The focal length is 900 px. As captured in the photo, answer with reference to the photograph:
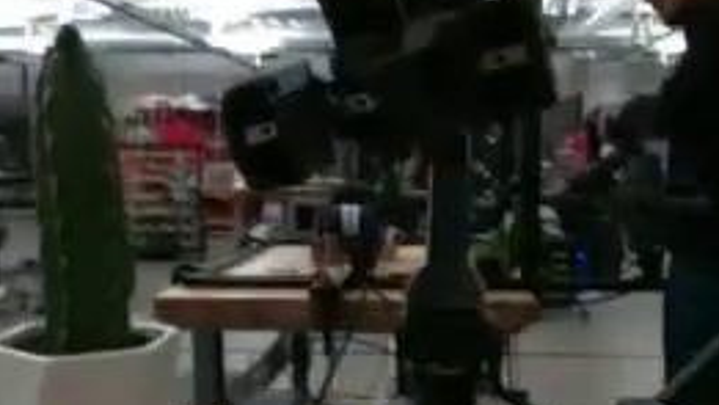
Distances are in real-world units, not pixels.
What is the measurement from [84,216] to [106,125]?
0.069m

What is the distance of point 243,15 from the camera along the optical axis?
5.696 m

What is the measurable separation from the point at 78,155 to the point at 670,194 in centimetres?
139.2

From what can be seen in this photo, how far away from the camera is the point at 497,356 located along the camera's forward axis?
2.442 ft

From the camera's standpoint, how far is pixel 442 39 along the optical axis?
45.5 cm

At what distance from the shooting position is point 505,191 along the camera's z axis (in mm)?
1979

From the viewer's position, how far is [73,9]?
578.1 centimetres

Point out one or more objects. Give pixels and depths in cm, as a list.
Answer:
- person (717, 141): 177.6 cm

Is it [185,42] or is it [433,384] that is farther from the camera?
[185,42]

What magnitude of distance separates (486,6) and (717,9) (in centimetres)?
161.3

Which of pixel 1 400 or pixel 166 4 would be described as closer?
pixel 1 400

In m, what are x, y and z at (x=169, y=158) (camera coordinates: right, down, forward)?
(-1.072, -0.239, 5.168)

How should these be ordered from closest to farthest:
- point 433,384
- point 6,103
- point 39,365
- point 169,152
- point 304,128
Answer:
point 304,128 < point 39,365 < point 433,384 < point 169,152 < point 6,103

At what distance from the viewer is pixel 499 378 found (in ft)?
2.508

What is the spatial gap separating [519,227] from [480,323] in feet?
4.149

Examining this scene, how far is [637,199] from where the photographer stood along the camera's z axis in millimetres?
1844

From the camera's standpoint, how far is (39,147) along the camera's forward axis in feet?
2.208

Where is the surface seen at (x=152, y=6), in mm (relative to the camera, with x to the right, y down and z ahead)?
(-1274, -1199, 5730)
